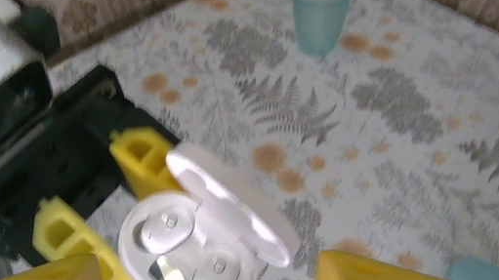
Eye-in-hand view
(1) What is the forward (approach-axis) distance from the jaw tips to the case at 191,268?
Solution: 4 centimeters.
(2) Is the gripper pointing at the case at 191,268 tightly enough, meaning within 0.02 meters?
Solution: Nope.
